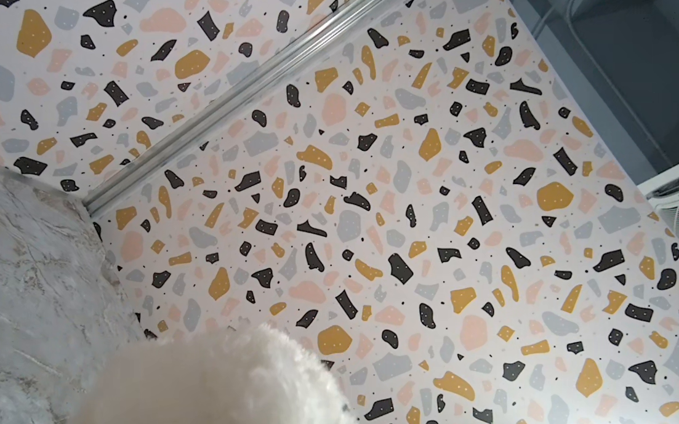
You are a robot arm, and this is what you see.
Measured from the camera, pixel (165, 207) is 0.846 meters away.
Measured from the camera, pixel (341, 40) is 0.907 meters away.
Measured from the camera, pixel (580, 229) is 0.865 meters away.
Measured from the camera, pixel (85, 357) is 0.529 meters away.
Measured from the camera, pixel (87, 135) is 0.703 meters away.
Measured from the camera, pixel (290, 153) is 0.873 meters away.
